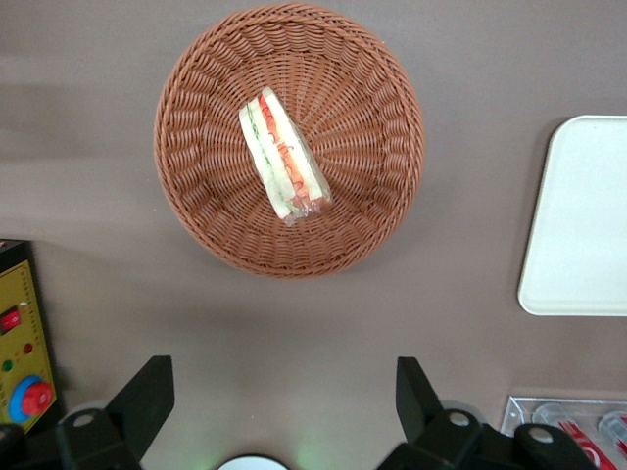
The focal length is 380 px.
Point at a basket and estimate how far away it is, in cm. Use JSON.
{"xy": [197, 210], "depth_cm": 44.9}
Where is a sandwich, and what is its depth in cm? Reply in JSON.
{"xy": [285, 158], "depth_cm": 36.9}
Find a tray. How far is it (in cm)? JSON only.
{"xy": [580, 220], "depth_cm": 49.1}
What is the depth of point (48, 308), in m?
0.54
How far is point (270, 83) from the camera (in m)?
0.43
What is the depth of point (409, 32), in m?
0.42
